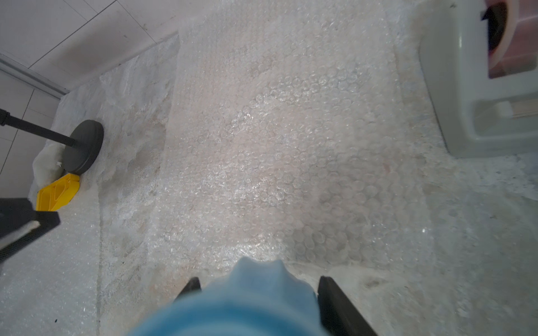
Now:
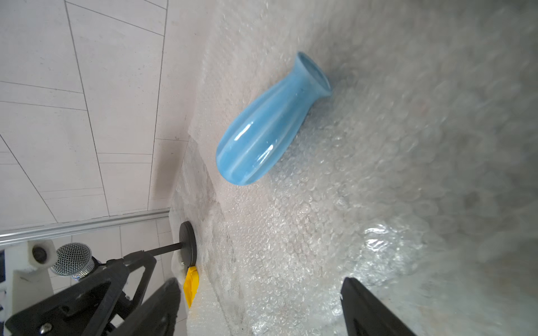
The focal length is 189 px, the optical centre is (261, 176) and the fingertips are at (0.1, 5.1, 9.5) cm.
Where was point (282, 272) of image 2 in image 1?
[214, 216]
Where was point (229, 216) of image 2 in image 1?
[171, 148]
